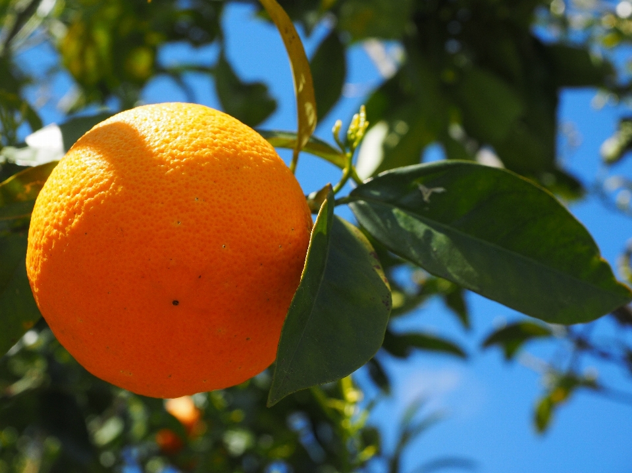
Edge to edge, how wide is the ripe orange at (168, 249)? 7.7 cm
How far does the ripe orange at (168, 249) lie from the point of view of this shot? 22.7 cm, roughly.
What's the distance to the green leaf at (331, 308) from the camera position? 22.9 cm from the camera.
